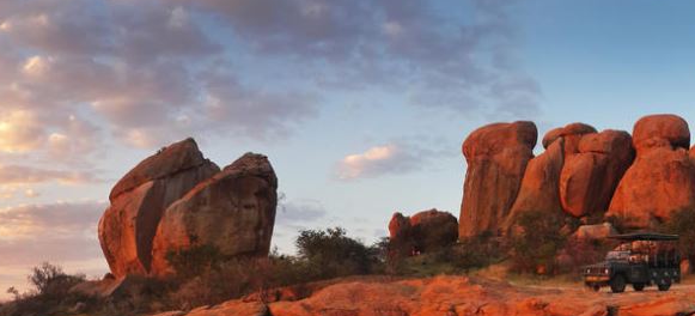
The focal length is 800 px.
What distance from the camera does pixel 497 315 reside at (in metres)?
19.1

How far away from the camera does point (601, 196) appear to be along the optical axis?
54839 mm

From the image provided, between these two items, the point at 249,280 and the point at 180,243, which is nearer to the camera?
the point at 249,280

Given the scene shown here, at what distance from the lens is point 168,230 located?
40.9m

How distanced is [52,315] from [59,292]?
3.80 m

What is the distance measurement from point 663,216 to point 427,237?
17.7 metres

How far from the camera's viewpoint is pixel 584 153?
184 feet

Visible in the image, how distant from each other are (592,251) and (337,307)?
19276 millimetres

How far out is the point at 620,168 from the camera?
55483 mm

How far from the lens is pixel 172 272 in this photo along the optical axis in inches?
1524

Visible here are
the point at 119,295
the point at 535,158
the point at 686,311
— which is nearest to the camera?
the point at 686,311

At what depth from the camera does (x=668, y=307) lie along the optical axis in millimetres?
15616

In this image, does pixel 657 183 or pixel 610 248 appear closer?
pixel 610 248

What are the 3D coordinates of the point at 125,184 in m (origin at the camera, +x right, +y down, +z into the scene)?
(-12.86, 1.56, 46.29)

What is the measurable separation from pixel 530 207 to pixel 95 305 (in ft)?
101

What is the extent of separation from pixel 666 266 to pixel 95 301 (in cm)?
2506

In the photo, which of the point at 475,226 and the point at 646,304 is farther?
the point at 475,226

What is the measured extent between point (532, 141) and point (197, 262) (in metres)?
33.1

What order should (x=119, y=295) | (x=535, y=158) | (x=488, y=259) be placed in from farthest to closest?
(x=535, y=158)
(x=488, y=259)
(x=119, y=295)

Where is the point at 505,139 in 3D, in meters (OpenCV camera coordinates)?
(12.15, -1.42, 61.39)

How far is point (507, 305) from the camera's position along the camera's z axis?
1921cm

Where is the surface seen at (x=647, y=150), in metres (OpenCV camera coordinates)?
(20.15, -0.52, 53.46)

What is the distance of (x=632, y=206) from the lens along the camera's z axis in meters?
50.5
